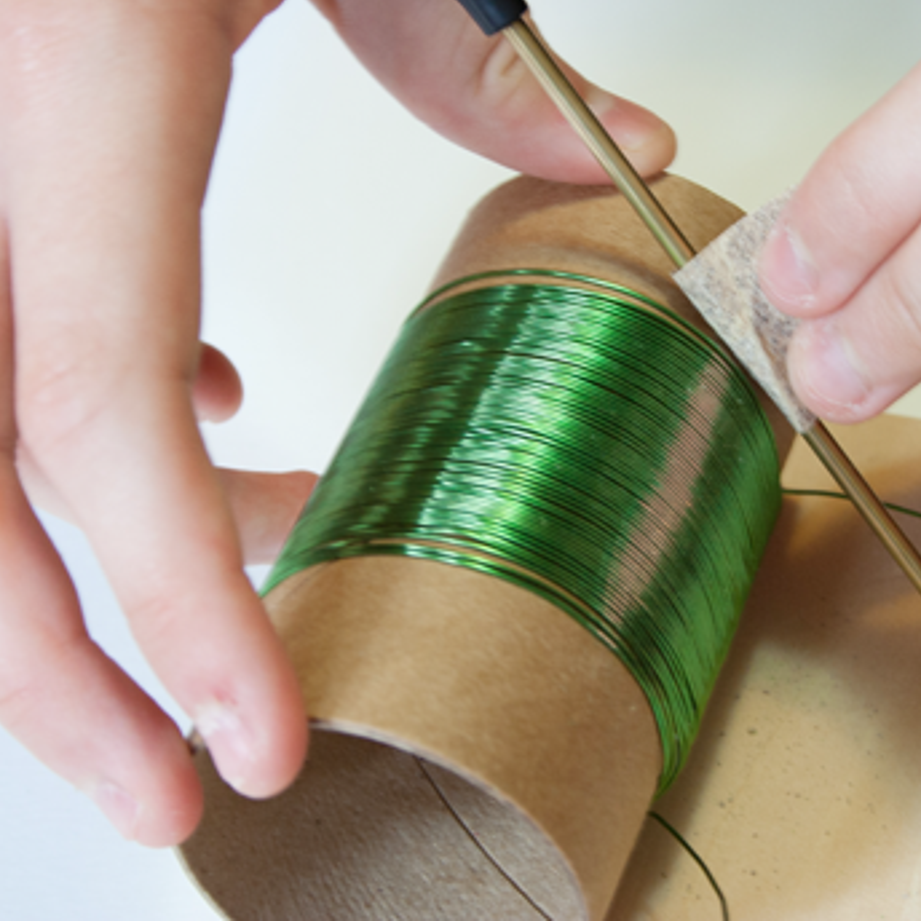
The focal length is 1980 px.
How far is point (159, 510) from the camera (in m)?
0.193
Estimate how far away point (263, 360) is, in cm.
35.0
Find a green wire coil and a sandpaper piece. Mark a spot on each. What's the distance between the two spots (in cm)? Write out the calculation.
Green wire coil: at (566, 472), depth ≈ 21.8 cm
Sandpaper piece: at (748, 306), depth ≈ 22.3 cm
Gap across the image ≈ 2.8 cm
Depth gap = 22.3 - 21.8 = 0.5 cm
Straight-line distance = sqrt(gap across the image^2 + depth gap^2) = sqrt(2.8^2 + 0.5^2) = 2.8 cm
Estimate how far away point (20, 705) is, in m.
0.197
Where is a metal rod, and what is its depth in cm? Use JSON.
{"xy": [842, 459], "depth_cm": 22.9}
